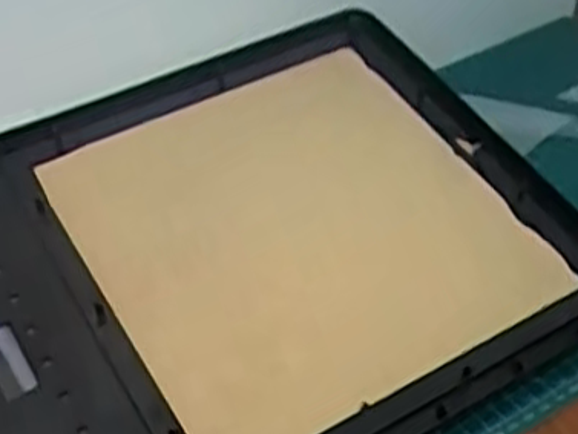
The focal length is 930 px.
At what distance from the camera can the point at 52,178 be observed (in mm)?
562

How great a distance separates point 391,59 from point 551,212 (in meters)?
0.144

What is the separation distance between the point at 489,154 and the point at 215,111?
17.2 centimetres

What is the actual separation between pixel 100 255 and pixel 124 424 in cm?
15.3

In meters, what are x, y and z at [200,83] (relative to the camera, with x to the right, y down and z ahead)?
(-0.056, -0.085, 0.593)

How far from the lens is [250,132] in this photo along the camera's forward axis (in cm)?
58.5

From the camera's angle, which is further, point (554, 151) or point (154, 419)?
point (554, 151)

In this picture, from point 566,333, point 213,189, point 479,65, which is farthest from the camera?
point 479,65

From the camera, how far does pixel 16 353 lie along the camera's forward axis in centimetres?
47.3

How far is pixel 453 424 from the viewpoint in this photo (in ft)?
1.442

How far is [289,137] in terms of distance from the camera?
574 millimetres

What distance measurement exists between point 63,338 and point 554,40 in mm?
496

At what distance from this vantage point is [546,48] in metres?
0.767

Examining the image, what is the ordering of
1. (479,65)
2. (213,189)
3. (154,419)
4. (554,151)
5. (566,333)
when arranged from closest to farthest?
(154,419)
(566,333)
(213,189)
(554,151)
(479,65)

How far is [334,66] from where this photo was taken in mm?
602

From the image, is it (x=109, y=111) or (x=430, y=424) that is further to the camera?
(x=109, y=111)

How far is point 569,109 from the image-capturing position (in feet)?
2.073

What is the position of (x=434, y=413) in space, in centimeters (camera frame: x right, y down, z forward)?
(6.9, 9.3, 44.2)

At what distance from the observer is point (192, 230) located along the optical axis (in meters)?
0.552

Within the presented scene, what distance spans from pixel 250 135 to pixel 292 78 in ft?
0.164

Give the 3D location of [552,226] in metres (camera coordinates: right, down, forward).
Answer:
(0.145, 0.005, 0.511)

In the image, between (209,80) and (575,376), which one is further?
(209,80)

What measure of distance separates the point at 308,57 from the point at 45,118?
17.9 cm
